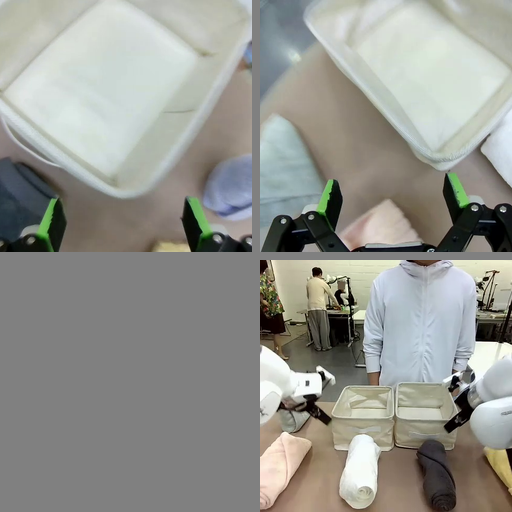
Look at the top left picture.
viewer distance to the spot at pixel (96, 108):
29 cm.
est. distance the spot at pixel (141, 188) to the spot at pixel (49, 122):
17 cm.
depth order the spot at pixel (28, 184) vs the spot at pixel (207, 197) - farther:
The spot at pixel (207, 197).
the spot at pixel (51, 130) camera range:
28 cm.
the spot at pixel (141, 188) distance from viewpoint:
16 cm.
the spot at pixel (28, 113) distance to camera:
27 cm.
